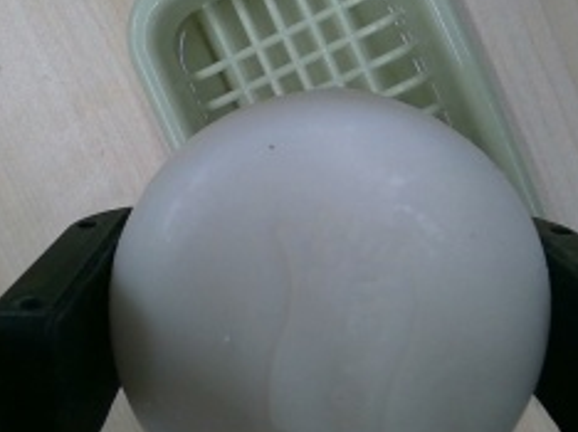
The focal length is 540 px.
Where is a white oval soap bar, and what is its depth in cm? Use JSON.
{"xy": [329, 307], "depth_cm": 6.6}
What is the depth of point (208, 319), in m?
0.069
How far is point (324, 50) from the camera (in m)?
0.160
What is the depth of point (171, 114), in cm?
14.9
